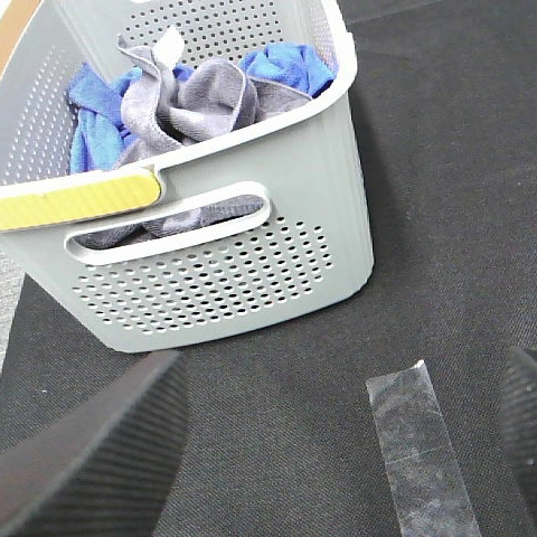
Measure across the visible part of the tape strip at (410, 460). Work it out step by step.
Real size ≈ 4.6 cm
Endpoints: (384, 469), (453, 447)
Size in pixels = √((453 - 384)² + (469 - 447)²) = 72 px
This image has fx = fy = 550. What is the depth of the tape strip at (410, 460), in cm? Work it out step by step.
Distance = focal length × real size / size in pixels = 550 × 4.6 / 72 = 35.1 cm
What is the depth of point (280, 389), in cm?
40.0
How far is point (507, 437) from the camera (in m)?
0.119
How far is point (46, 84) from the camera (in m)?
0.496
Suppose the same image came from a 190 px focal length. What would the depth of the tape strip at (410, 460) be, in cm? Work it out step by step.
Distance = focal length × real size / size in pixels = 190 × 4.6 / 72 = 12.1 cm
